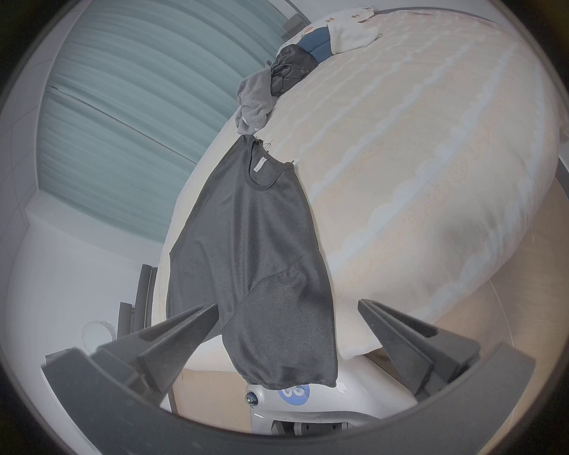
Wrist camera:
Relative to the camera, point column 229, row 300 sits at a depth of 21 cm.
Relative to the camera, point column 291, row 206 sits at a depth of 18 cm.
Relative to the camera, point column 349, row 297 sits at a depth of 11 cm.
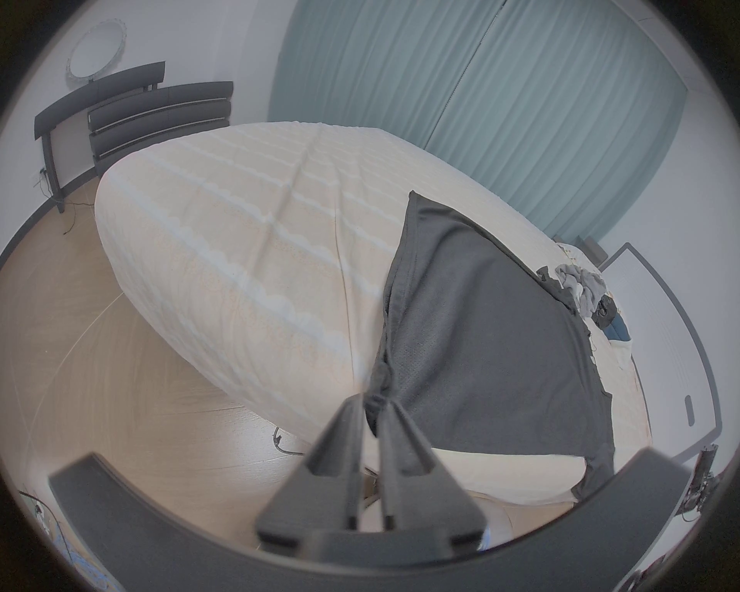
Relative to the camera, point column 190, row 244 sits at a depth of 15 cm.
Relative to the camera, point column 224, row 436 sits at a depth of 35 cm.
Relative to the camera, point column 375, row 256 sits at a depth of 23 cm.
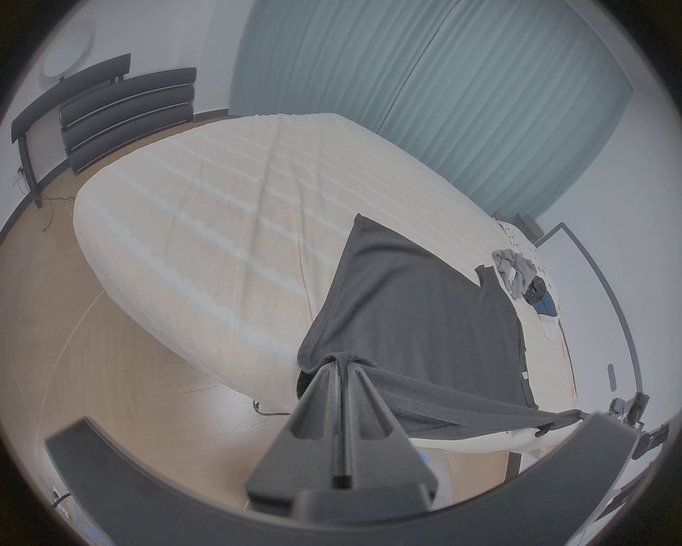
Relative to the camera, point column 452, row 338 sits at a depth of 28 cm.
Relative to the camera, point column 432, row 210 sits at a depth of 58 cm.
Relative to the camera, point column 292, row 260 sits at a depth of 25 cm.
